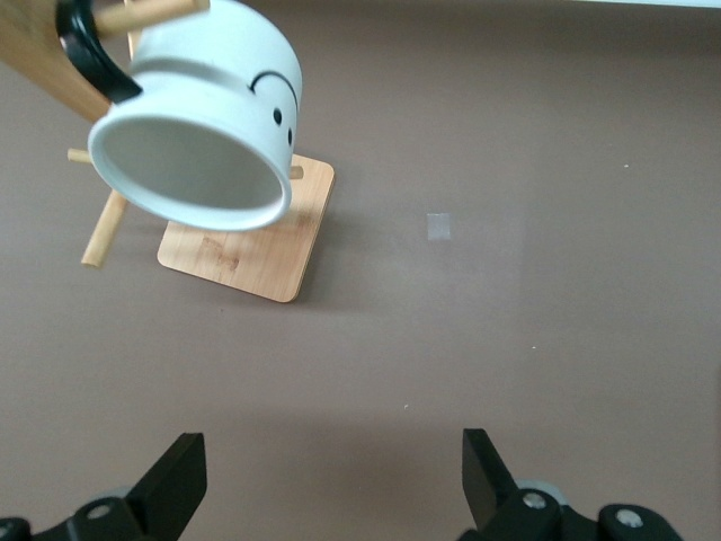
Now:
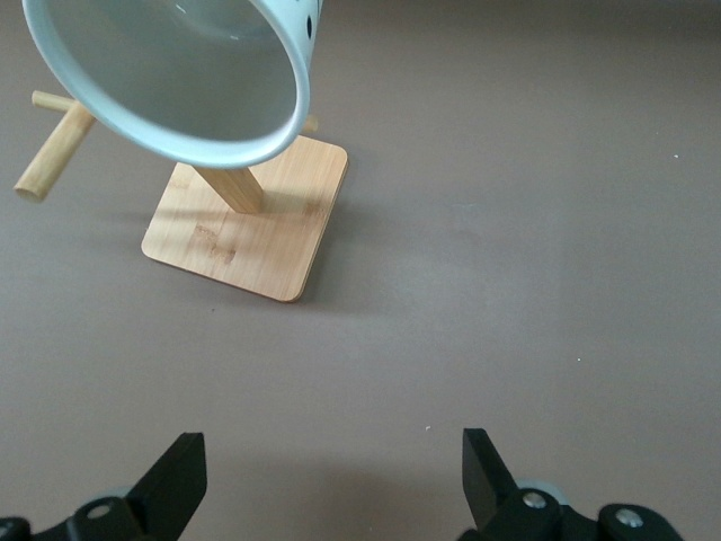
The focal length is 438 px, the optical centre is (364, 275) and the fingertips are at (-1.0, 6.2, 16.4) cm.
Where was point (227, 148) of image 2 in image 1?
[231, 215]
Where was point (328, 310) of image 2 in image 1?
[320, 309]
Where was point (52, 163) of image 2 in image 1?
[105, 241]
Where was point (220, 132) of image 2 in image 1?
[224, 200]
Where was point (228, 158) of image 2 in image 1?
[233, 224]
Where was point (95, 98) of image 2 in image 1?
[131, 189]
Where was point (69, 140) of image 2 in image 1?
[114, 220]
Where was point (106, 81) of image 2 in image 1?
[140, 176]
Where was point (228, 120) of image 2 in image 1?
[230, 189]
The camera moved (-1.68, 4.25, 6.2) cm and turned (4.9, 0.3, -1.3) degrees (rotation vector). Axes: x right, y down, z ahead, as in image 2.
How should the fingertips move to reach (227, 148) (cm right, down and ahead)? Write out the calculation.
Match in image 1: (231, 215)
Lens distortion: small
Corrected for the turn = (231, 215) rotated by (-4.9, -0.3, 1.3) degrees = (231, 250)
Disparity in y = 250 - 148 = 102 px
Pixels from centre = 250 - 275 = -25 px
Depth = (focal length × move down - pixels from centre × move ahead) / disparity = (438 × 4.25 - (-25) × 6.2) / 102 = (1861.5 - (-155)) / 102 = 2016.5 / 102 = 19.8 cm
Right of the camera = (x - centre x) × depth / focal length = (227 - 364) × 19.8 / 438 = -6.2 cm
Down from the camera = (y - centre y) × depth / focal length = (148 - 275) × 19.8 / 438 = -5.7 cm
Offset = (right, down, depth) - fingertips = (-6.2, -5.7, 19.8) - (-1.0, 6.2, 16.4) = (-5.2, -11.9, 3.4) cm
Between the fingers? no
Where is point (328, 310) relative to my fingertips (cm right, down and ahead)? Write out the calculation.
Match in image 1: (320, 309)
Lens distortion: small
Corrected for the turn = (320, 309) rotated by (-4.9, -0.3, 1.3) degrees = (316, 346)
Disparity in y = 346 - 310 = 36 px
Pixels from centre = 346 - 275 = 71 px
Depth = (focal length × move down - pixels from centre × move ahead) / disparity = (438 × 4.25 - 71 × 6.2) / 36 = (1861.5 - 440.2) / 36 = 1421.3 / 36 = 39.5 cm
Right of the camera = (x - centre x) × depth / focal length = (328 - 364) × 39.5 / 438 = -3.2 cm
Down from the camera = (y - centre y) × depth / focal length = (310 - 275) × 39.5 / 438 = 3.2 cm
Offset = (right, down, depth) - fingertips = (-3.2, 3.2, 39.5) - (-1.0, 6.2, 16.4) = (-2.2, -3.0, 23.1) cm
Between the fingers? no
